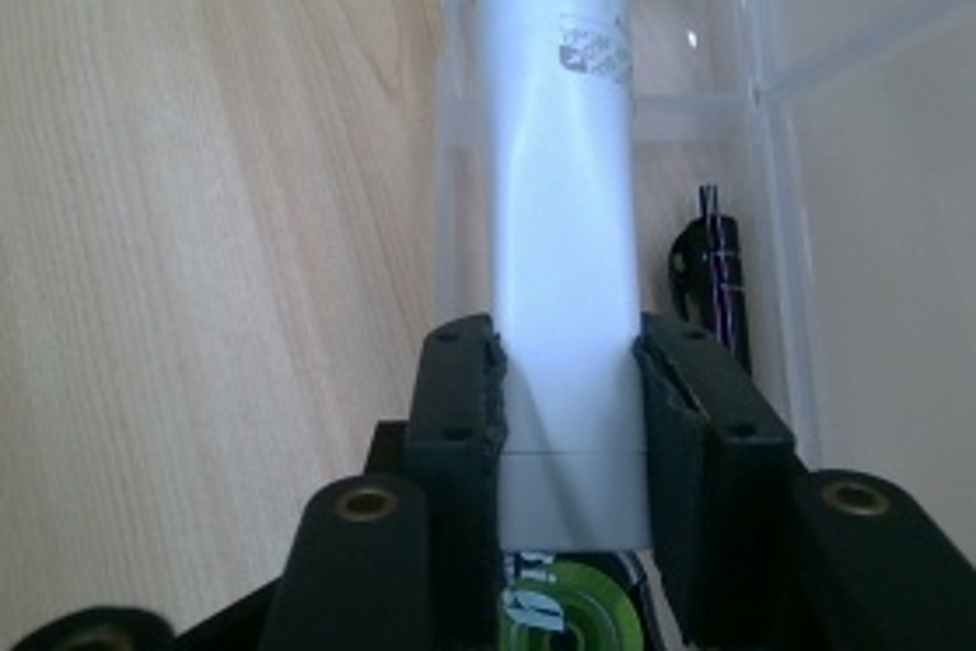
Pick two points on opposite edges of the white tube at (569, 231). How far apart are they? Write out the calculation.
Real size ~ 1.6 cm
Opposite edges: (495, 234), (635, 229)
Size in the image = sqrt((635 - 495)**2 + (234 - 229)**2) = 140 px
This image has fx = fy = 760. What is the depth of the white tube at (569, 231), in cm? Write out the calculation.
Depth = focal length * real size / size in the image = 760 * 1.6 / 140 = 8.7 cm
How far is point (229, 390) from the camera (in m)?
0.176
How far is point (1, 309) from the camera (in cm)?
18.1
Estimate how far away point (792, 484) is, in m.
0.069
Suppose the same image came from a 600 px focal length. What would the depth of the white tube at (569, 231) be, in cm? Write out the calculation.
Depth = focal length * real size / size in the image = 600 * 1.6 / 140 = 6.9 cm
